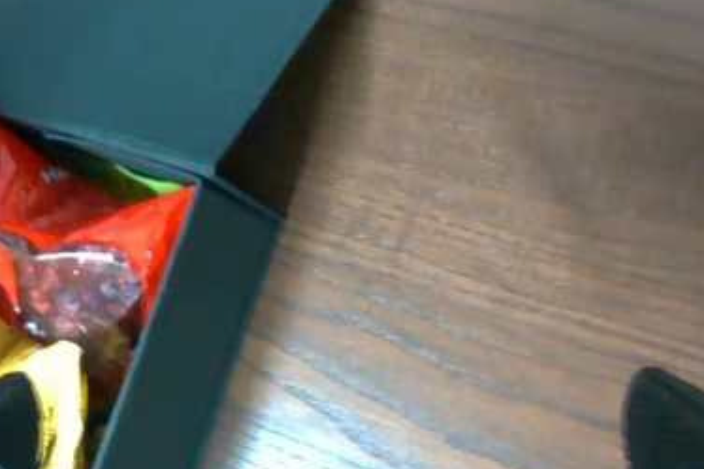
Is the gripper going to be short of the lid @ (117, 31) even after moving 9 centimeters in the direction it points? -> Yes.
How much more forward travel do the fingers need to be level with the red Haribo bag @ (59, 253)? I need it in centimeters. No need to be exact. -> 14 centimeters.
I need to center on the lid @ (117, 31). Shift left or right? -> Left.
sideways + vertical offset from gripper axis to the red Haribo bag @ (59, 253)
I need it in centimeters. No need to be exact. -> 10 centimeters left and 5 centimeters down.
